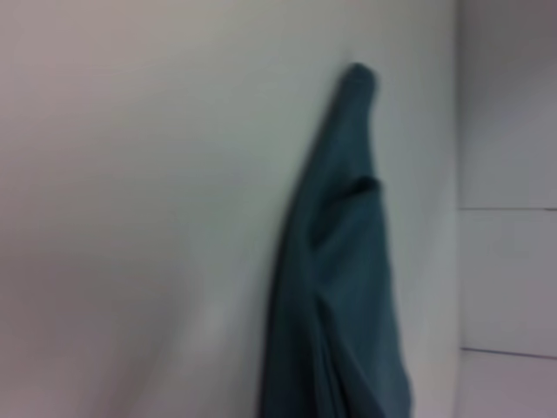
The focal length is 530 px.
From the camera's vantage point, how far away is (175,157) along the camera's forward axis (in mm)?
140

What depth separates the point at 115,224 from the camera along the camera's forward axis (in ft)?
0.390

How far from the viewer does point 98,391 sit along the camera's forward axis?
0.117 m

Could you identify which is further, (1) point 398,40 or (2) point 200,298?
(1) point 398,40

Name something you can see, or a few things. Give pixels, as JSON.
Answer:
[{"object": "shirt", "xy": [344, 288]}]

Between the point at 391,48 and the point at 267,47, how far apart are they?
0.238 m

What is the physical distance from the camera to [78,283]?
110 millimetres

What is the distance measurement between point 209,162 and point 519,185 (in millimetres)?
901

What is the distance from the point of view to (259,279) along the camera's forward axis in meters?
0.192

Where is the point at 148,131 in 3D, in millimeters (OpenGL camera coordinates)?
(-30, 20, -129)

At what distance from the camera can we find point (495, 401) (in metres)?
1.076

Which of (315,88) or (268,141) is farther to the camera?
(315,88)

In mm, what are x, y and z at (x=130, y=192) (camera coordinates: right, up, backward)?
(-33, 5, -124)

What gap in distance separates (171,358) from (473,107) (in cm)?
85.7

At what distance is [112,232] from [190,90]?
0.159ft

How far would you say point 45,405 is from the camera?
0.338 ft

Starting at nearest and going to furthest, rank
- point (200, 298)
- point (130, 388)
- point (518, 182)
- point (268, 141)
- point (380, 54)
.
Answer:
point (130, 388) → point (200, 298) → point (268, 141) → point (380, 54) → point (518, 182)

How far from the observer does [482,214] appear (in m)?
0.989
